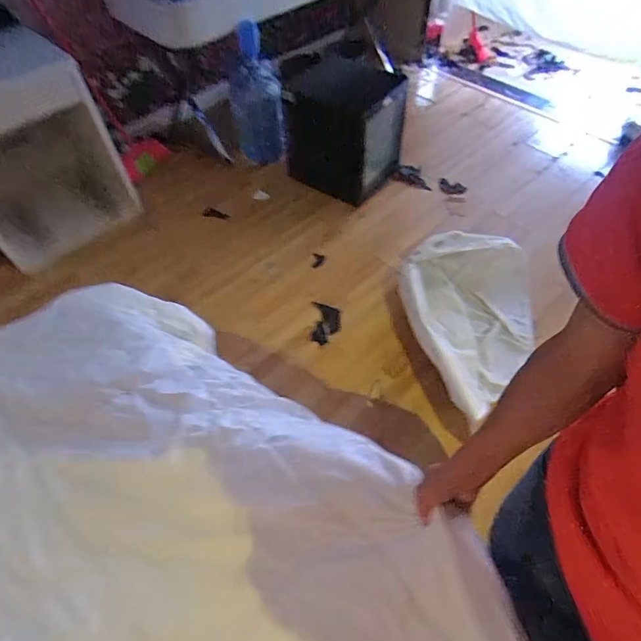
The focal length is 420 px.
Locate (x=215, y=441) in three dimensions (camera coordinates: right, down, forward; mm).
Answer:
(-194, 224, 782)

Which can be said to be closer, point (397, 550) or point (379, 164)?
point (397, 550)

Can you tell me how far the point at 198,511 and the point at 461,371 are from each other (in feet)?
3.389

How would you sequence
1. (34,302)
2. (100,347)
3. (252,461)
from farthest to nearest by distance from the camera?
(34,302) → (100,347) → (252,461)

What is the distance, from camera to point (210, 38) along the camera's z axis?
1.800m

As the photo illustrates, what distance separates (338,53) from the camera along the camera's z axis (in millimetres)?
2469

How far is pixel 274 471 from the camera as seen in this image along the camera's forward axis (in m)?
0.719

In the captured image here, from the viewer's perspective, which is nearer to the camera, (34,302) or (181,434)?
(181,434)

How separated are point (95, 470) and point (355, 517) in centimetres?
48.1

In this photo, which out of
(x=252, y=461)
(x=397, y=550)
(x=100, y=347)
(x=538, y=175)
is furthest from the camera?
(x=538, y=175)

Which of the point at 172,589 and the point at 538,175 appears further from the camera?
the point at 538,175

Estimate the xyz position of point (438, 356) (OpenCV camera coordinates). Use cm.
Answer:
(41.9, 12.9, 149.8)

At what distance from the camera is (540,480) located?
1.824ft

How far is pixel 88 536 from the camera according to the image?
736mm

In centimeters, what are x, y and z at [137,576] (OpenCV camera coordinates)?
(-30.4, 42.7, 70.3)

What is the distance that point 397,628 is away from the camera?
2.062 feet

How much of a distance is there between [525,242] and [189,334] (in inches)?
58.90

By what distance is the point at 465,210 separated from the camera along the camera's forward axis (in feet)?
6.456

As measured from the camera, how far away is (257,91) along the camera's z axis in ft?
6.019

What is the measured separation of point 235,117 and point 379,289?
104.0 cm

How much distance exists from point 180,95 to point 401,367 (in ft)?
5.416

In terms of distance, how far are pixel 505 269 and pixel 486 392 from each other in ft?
1.844

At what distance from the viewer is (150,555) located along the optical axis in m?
0.716
